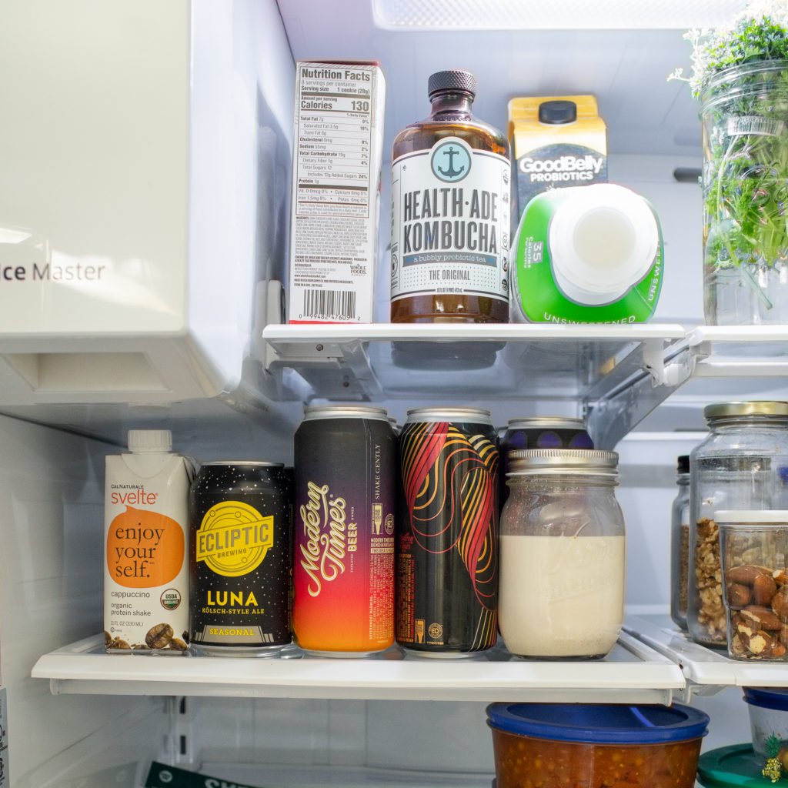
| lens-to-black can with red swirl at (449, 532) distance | 83.9 cm |
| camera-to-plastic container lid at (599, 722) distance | 90.8 cm |
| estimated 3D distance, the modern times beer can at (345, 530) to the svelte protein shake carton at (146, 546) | 12.9 cm |
